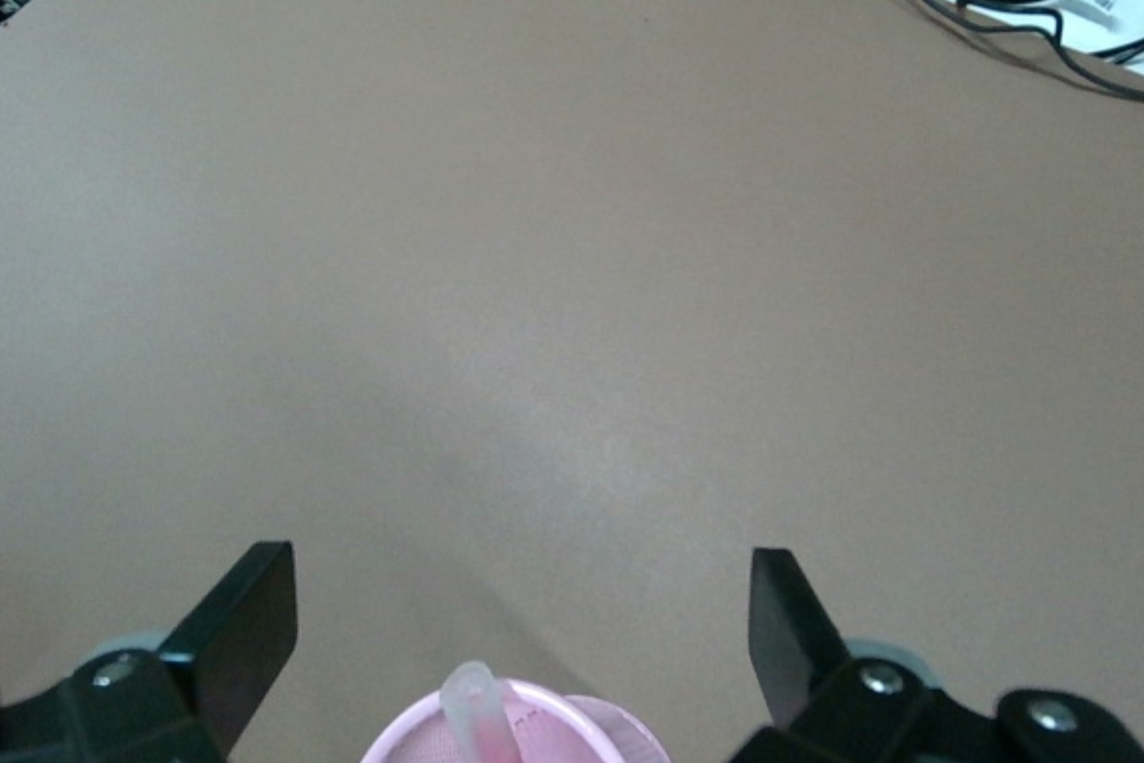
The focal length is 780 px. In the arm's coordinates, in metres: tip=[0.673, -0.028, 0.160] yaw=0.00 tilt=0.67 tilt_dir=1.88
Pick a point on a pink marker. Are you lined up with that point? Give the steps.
Pink marker: at (478, 716)
Going straight down, the gripper lands at: (648, 669)
Offset right in the image ≈ -0.030 m
Offset up in the image ≈ -0.021 m
Image right, in the arm's axes = (cos(yaw), sin(yaw)) = (cos(0.00), sin(0.00)) = (1.000, 0.000)
Image up, in the arm's axes = (-sin(yaw), cos(yaw)) = (0.000, 1.000)
Move = offset right · image right + offset up · image up = -0.030 · (1.000, 0.000) + (-0.021) · (0.000, 1.000) = (-0.030, -0.021) m
Goal = tip + move = (0.673, -0.028) + (-0.030, -0.021) = (0.643, -0.049) m
Length of the move = √((-0.030)² + (-0.021)²) = 0.037 m
Lined up (within 0.02 m)? 0.037 ≥ 0.02, so no
